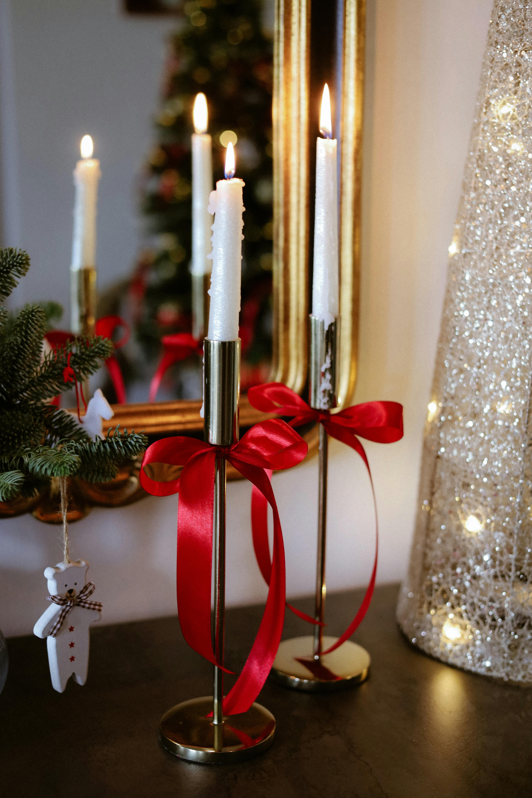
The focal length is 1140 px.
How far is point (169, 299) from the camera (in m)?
0.955
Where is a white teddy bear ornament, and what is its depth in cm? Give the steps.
Pixel: (68, 622)
Opposite edges: (61, 692), (70, 563)
Size in pixels = √((70 − 61)² + (692 − 563)²) = 129 px
True size ≈ 9.1 cm
Depth = focal length × true size / size in pixels = 1140 × 9.1 / 129 = 80.4 cm
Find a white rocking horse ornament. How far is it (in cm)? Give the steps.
Pixel: (96, 415)
Opposite edges: (91, 438), (100, 389)
Size in pixels = √((100 − 91)² + (438 − 389)²) = 50 px
True size ≈ 3.6 cm
Depth = focal length × true size / size in pixels = 1140 × 3.6 / 50 = 82.1 cm
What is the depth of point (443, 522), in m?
0.929
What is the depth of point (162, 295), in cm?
95.2
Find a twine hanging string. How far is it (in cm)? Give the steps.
Pixel: (65, 521)
Opposite edges: (62, 476), (66, 562)
Size in pixels = √((66 − 62)² + (562 − 476)²) = 86 px
True size ≈ 6.2 cm
Depth = focal length × true size / size in pixels = 1140 × 6.2 / 86 = 82.2 cm
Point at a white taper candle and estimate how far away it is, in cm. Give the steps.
Pixel: (326, 222)
Opposite edges: (326, 85), (326, 325)
Size in pixels = 325 − 85 = 240 px
True size ≈ 17.6 cm
Depth = focal length × true size / size in pixels = 1140 × 17.6 / 240 = 83.6 cm
